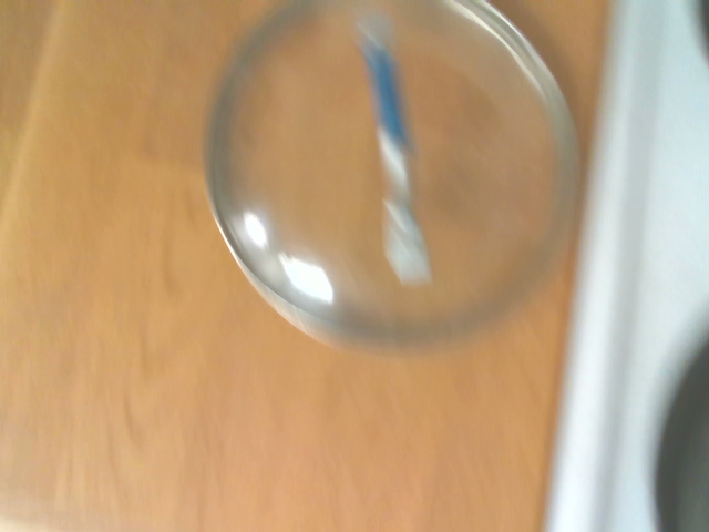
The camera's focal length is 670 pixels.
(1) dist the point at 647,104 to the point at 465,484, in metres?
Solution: 0.190 m
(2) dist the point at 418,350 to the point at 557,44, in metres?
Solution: 0.158 m
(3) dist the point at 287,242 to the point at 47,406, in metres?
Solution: 0.127 m
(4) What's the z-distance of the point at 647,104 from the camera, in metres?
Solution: 0.310 m
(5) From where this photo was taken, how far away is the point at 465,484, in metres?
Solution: 0.295 m
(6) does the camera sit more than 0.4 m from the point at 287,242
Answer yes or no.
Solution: no
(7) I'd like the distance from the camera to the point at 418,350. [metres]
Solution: 0.300 m
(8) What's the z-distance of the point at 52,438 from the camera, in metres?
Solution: 0.295 m
